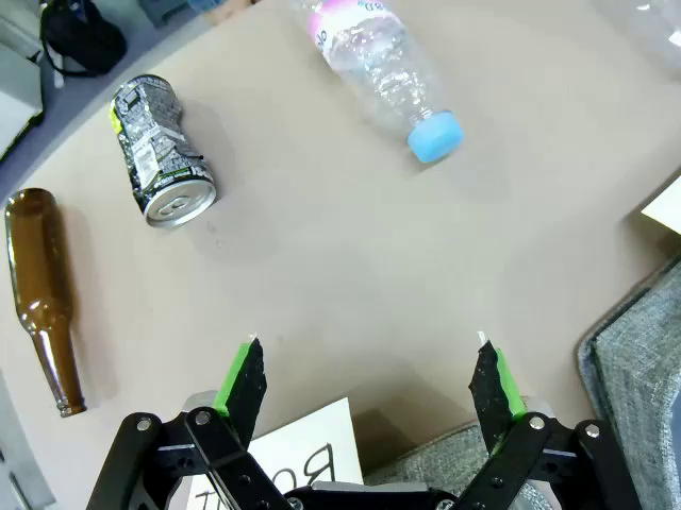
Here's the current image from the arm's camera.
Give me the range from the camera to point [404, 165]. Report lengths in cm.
24.0
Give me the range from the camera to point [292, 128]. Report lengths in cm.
24.4
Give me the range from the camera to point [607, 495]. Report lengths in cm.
6.2
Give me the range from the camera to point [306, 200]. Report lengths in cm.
23.8
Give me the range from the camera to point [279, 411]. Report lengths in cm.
22.0
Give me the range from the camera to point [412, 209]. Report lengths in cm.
23.6
